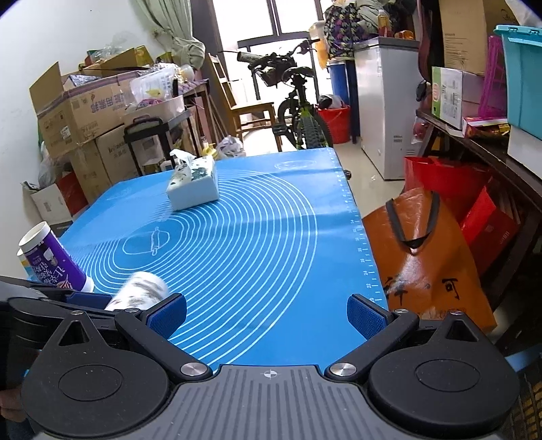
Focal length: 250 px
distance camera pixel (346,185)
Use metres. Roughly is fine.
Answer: 0.42
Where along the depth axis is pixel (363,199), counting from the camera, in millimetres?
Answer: 1211
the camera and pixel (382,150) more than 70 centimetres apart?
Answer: yes
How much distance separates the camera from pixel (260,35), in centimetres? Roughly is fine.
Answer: 221
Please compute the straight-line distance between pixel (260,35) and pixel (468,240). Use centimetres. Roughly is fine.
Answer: 293
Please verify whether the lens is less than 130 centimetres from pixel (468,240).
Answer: yes
